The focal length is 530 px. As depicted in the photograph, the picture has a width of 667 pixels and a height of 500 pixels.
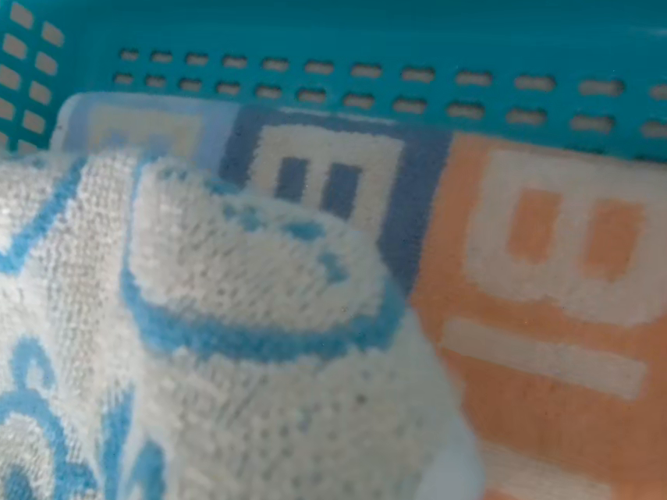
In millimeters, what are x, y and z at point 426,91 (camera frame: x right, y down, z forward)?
(24, -43, 174)

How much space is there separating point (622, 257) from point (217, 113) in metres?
0.109

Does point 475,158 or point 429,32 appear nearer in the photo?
point 475,158

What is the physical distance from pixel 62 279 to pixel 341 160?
9.3cm

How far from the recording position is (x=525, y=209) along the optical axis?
0.479ft

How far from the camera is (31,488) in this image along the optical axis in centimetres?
8.7

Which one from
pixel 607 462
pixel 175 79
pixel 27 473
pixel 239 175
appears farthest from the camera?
pixel 175 79

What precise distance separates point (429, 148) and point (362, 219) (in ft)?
0.080

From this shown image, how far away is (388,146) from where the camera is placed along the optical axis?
0.517 ft

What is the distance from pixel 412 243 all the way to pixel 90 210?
0.090m

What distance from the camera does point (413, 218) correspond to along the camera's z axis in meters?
0.151

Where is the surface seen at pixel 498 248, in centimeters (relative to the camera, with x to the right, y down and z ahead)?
(3.7, 0.0, 14.5)

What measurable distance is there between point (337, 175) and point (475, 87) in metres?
0.047

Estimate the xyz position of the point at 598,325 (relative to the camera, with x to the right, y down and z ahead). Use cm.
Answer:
(5.6, 1.7, 14.0)

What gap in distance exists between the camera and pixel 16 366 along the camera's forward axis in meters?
0.090

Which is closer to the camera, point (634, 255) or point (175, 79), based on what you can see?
point (634, 255)

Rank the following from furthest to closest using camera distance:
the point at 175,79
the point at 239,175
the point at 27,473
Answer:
the point at 175,79 > the point at 239,175 > the point at 27,473

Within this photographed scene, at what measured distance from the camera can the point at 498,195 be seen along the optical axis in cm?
14.8

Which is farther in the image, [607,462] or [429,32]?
[429,32]

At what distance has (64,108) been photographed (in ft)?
0.582

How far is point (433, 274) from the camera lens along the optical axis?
5.82 inches

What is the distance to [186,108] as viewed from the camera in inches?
6.61

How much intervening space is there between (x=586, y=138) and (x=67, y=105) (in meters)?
0.160
